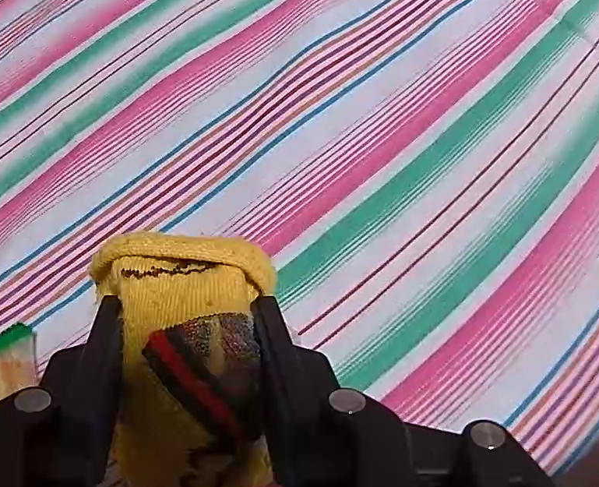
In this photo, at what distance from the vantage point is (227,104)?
0.725ft

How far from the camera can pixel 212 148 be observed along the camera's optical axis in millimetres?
212

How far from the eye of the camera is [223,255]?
0.375 ft

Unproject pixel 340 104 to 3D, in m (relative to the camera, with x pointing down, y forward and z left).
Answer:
(-0.063, 0.215, -0.021)

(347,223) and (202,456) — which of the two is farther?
(347,223)

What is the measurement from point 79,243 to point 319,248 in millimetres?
106

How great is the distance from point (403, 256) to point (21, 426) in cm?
15.0

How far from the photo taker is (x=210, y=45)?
0.236m

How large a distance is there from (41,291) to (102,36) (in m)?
0.159

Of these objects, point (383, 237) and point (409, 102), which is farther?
point (409, 102)

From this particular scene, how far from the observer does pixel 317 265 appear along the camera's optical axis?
187mm

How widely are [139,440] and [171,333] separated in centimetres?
2.5

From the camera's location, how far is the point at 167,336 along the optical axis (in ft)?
0.325

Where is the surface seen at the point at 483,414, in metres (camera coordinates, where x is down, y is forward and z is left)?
(0.063, 0.159, -0.069)

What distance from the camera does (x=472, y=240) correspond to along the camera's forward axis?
0.607ft

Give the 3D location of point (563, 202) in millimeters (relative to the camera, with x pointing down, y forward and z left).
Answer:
(-14, 186, -117)

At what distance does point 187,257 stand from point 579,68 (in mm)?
225

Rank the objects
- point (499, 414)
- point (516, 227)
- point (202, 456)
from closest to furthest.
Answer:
1. point (202, 456)
2. point (499, 414)
3. point (516, 227)

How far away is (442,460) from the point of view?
7.6 centimetres

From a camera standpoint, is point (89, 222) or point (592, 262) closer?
point (592, 262)

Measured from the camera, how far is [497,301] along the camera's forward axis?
17.4 cm

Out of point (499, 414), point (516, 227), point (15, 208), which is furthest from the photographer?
point (15, 208)

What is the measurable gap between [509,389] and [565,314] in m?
0.037
